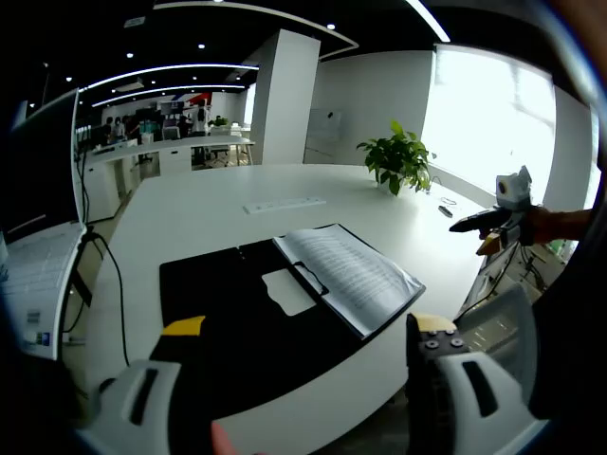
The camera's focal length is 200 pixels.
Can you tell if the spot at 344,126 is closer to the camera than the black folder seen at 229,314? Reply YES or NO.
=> NO.
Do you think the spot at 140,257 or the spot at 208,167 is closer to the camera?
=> The spot at 140,257.
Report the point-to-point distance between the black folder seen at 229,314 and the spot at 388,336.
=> 25.9 centimetres.
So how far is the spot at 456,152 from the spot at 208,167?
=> 437.7 centimetres.
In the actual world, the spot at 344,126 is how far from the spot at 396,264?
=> 322.8 centimetres.
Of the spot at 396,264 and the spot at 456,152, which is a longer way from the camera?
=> The spot at 456,152.
